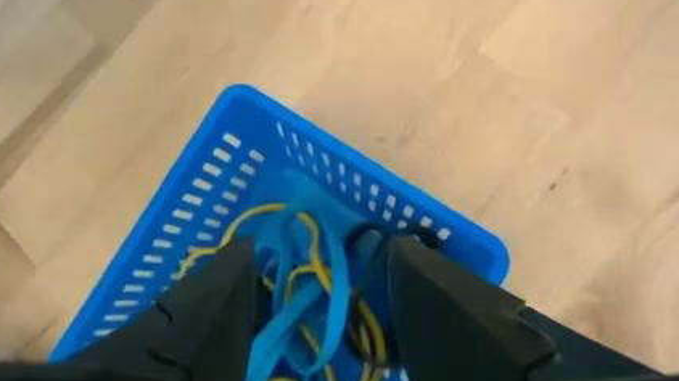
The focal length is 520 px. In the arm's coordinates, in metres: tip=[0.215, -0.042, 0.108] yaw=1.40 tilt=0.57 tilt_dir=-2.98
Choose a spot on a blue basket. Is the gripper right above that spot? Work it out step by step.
Blue basket: pixel (255, 140)
Spot straight below the gripper: (347, 263)
Offset right in the picture ≈ -0.037 m
Offset up in the picture ≈ 0.050 m
Picture right, in the arm's axes = (cos(yaw), sin(yaw)) = (cos(1.40), sin(1.40)) = (0.170, 0.985)
Picture up, in the arm's axes = (-sin(yaw), cos(yaw)) = (-0.985, 0.170)
Move = offset right × picture right + offset up × picture up = -0.037 × (0.170, 0.985) + 0.050 × (-0.985, 0.170) = (-0.056, -0.028) m
Target = tip + move = (0.215, -0.042) + (-0.056, -0.028) = (0.159, -0.070) m
Distance to move = √((-0.056)² + (-0.028)²) = 0.063 m
Lined up (within 0.02 m)? 0.063 ≥ 0.02, so no
